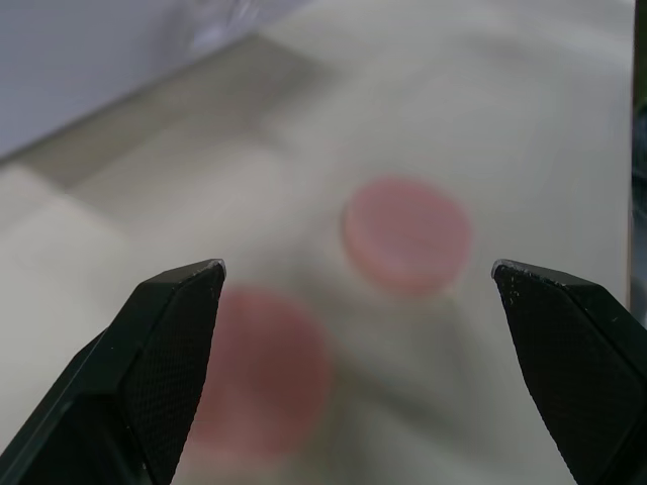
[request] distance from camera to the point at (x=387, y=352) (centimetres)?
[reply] 14.0
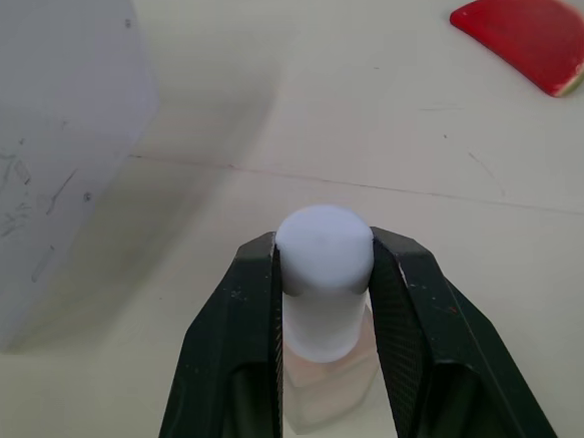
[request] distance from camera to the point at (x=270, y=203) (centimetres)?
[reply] 23.6
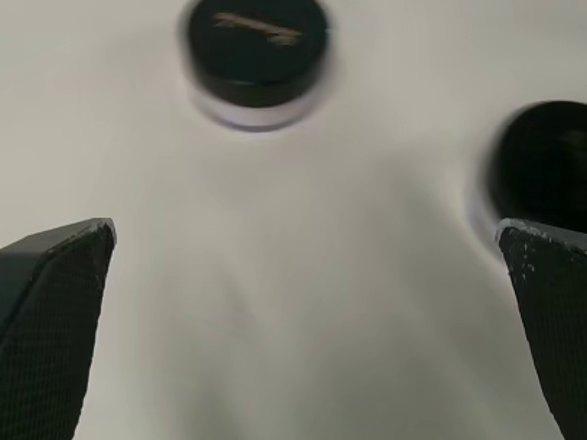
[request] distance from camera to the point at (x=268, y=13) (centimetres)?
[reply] 20.0
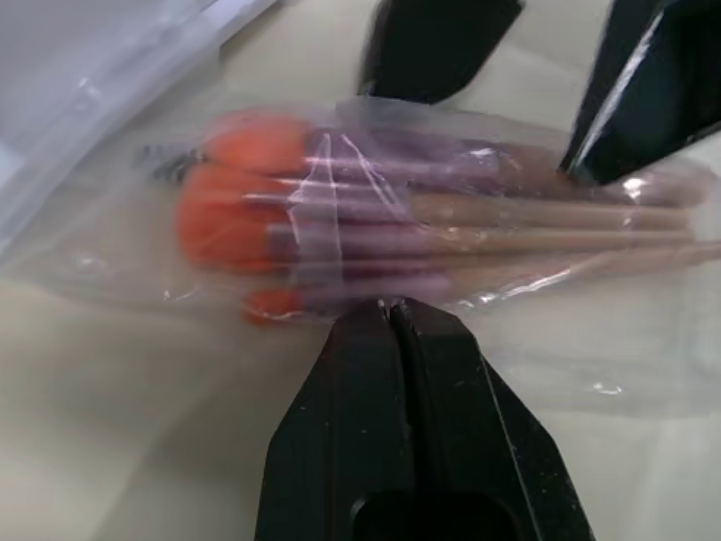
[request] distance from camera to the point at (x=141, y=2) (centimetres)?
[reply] 11.4
